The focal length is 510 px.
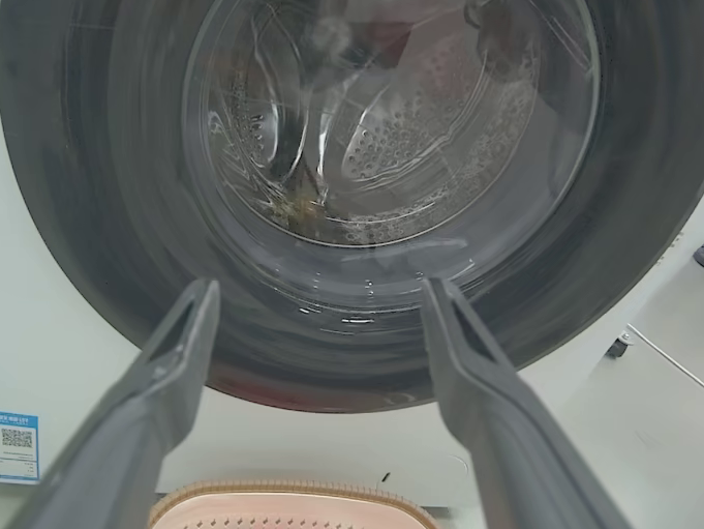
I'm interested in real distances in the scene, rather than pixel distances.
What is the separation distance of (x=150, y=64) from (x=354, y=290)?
0.231 metres

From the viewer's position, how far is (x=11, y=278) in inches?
13.73

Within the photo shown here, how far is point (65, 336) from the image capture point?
38.4cm

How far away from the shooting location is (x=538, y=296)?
0.446 meters

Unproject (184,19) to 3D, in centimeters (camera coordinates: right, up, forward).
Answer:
(-9.3, 13.7, 27.4)

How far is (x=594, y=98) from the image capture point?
374 mm

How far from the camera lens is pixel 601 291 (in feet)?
1.452

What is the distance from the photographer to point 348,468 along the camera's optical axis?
55.8cm

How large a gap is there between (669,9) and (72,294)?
444 millimetres

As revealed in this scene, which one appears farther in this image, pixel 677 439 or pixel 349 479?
pixel 677 439

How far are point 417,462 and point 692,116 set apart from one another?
0.425 meters

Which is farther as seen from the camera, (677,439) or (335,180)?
(677,439)

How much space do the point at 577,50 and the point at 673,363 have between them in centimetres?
131.5

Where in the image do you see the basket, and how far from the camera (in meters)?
[275, 515], 0.475 meters

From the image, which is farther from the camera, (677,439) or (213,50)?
(677,439)

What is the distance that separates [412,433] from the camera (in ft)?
1.764

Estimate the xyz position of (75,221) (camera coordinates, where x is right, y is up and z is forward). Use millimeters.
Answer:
(-180, 29, 316)

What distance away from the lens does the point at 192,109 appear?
313 millimetres
